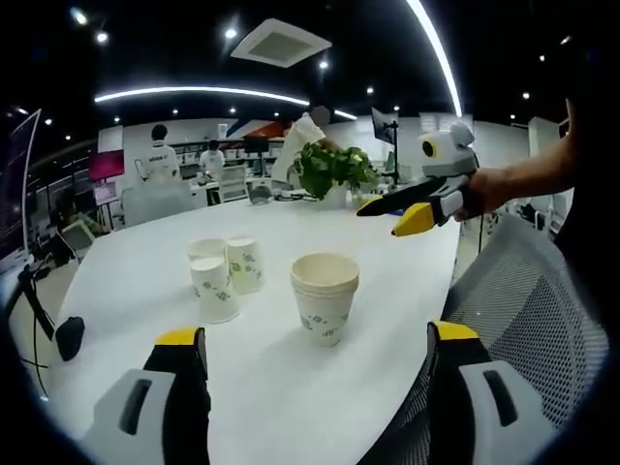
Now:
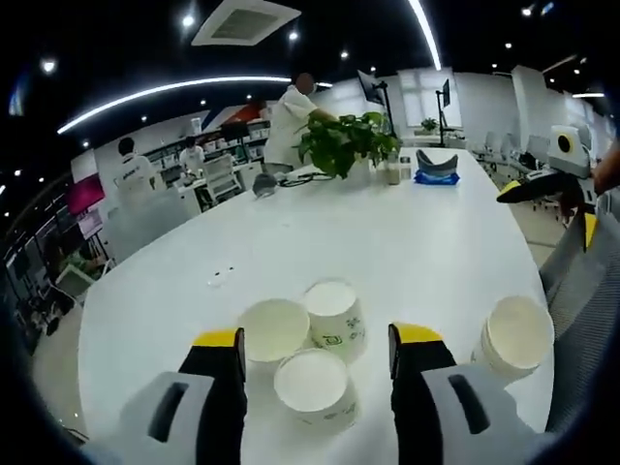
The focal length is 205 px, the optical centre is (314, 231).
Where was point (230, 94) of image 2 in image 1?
[258, 108]
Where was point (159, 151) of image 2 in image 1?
[182, 146]
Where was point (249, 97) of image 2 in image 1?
[276, 114]
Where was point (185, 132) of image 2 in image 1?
[210, 134]
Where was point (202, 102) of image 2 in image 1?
[232, 110]
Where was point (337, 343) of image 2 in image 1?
[240, 272]
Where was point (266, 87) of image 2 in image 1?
[293, 109]
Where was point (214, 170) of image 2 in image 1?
[229, 176]
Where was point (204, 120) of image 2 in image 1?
[231, 128]
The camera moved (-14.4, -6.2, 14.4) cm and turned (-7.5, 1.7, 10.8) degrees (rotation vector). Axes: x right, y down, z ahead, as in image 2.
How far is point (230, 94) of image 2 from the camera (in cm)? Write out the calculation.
Match in image 1: (258, 108)
Lens distortion: too large to triangulate
Estimated depth ≈ 428.6 cm
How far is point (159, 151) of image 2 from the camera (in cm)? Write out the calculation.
Match in image 1: (182, 146)
Lens distortion: too large to triangulate
Estimated depth ≈ 354.8 cm
